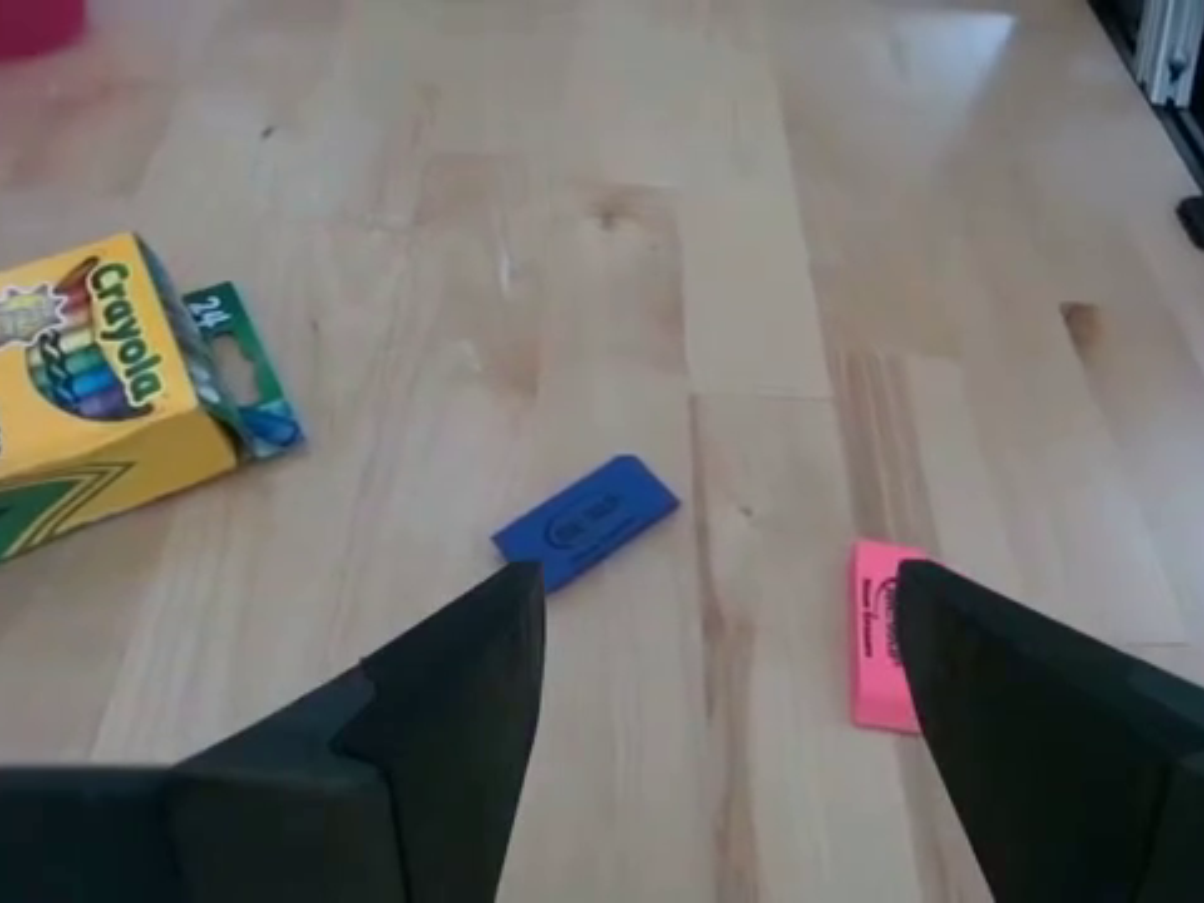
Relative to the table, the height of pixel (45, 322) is 2.6 cm.
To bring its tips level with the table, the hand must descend 9.8 cm.
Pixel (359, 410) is 0.0 cm above the table.
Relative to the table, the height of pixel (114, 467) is 2.1 cm.
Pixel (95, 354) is 2.8 cm above the table.
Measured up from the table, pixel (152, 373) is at 3.1 cm.
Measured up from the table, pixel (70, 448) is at 2.8 cm.
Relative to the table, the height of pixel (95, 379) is 2.8 cm.
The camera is 19.8 cm above the table.
